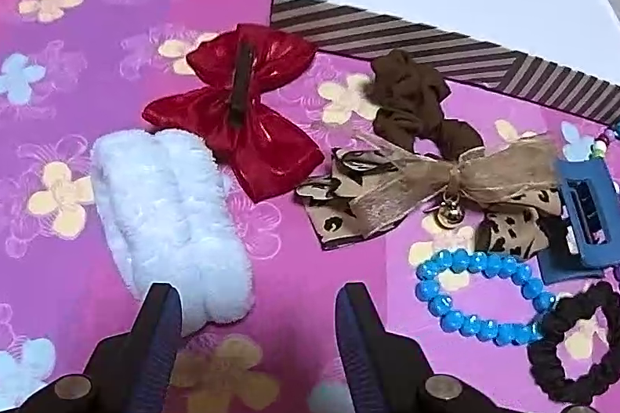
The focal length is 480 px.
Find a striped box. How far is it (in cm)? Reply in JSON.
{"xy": [346, 30], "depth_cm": 26.1}
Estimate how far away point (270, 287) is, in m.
0.200
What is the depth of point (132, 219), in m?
0.167
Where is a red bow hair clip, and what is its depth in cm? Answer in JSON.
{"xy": [247, 62], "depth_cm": 24.3}
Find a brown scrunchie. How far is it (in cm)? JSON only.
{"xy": [407, 90], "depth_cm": 23.3}
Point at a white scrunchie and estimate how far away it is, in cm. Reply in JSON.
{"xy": [160, 189], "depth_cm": 17.4}
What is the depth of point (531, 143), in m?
0.206
